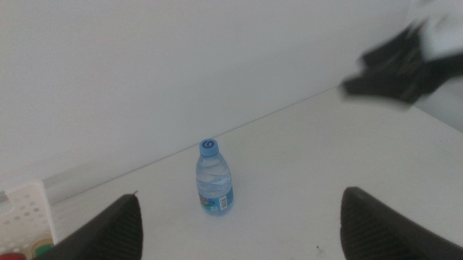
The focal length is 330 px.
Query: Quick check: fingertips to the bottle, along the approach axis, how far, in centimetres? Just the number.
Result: 39.2
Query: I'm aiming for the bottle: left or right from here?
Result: left
